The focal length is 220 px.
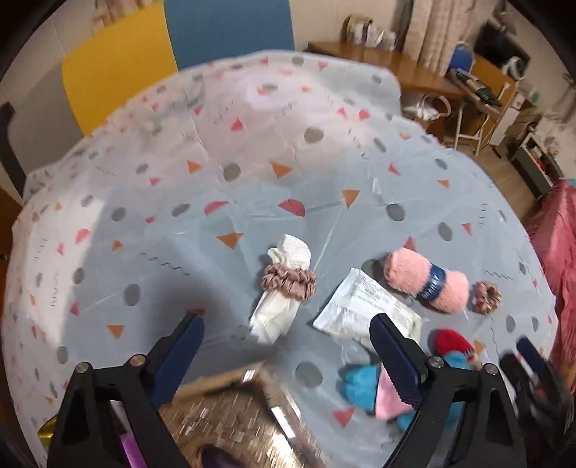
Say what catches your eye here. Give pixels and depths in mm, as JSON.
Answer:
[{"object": "rolled white cloth", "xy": [279, 302], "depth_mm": 218}, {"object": "scrunchie", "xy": [288, 283], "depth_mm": 216}]

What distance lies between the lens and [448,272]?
220 millimetres

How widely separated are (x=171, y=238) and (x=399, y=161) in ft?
1.279

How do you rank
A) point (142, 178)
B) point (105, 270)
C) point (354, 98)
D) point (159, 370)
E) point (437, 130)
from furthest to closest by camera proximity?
point (437, 130), point (354, 98), point (142, 178), point (105, 270), point (159, 370)

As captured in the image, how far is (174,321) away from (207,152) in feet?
0.927

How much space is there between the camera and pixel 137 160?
1.227 ft

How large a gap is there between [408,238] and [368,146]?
6.47 inches

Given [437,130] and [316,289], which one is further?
[437,130]

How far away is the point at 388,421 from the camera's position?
0.591 feet

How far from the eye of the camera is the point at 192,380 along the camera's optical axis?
20.3cm

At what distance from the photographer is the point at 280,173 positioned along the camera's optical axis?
0.312 metres

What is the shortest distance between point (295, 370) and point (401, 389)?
15.9 centimetres

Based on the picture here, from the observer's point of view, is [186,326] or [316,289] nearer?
[186,326]

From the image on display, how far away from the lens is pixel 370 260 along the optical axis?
264 millimetres

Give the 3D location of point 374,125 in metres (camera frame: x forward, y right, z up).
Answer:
(0.355, 0.173, 0.245)

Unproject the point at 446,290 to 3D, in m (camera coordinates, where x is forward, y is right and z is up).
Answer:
(0.210, 0.192, -0.046)

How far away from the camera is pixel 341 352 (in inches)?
8.61

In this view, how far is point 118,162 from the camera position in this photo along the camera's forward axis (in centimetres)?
36.6
